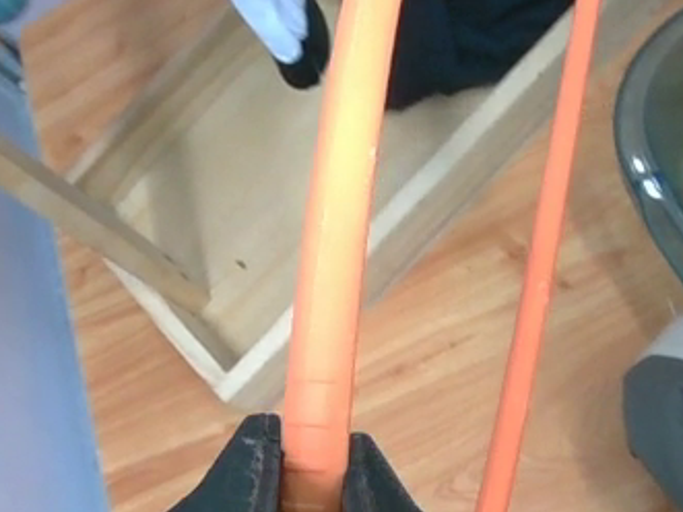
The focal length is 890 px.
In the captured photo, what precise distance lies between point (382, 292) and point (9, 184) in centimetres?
24.3

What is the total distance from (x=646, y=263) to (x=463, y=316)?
11.3 centimetres

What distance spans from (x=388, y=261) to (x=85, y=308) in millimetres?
252

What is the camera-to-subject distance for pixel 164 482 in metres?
0.59

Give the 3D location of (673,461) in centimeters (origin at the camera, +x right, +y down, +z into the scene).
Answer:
(15.1, 9.4, 40.3)

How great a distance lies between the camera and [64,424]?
25.60 inches

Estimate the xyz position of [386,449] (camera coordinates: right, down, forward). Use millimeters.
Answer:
(28, 120, 545)

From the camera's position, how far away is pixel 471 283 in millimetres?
566

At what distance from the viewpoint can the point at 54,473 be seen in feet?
2.01

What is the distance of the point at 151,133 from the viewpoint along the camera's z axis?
2.249 feet

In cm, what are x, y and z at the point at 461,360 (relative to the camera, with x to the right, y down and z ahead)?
(7.3, 6.5, 54.9)

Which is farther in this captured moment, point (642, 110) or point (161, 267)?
point (161, 267)

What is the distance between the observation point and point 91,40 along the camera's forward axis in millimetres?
783

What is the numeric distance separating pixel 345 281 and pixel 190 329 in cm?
46.7

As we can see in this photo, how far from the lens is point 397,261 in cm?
57.1

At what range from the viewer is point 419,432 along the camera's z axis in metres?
0.54

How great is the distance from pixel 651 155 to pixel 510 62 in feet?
0.47

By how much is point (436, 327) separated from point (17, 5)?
391 millimetres

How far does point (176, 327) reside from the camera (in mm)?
576
